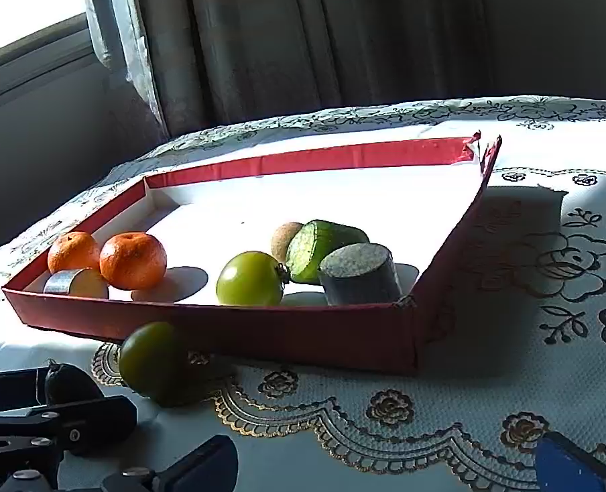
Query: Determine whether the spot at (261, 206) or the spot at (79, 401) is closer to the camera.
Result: the spot at (79, 401)
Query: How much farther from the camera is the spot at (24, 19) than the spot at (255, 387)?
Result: 62.7 centimeters
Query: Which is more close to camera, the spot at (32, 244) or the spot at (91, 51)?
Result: the spot at (32, 244)
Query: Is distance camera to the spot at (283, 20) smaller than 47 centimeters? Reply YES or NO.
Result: NO
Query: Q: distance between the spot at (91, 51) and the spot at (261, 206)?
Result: 73.7 centimeters
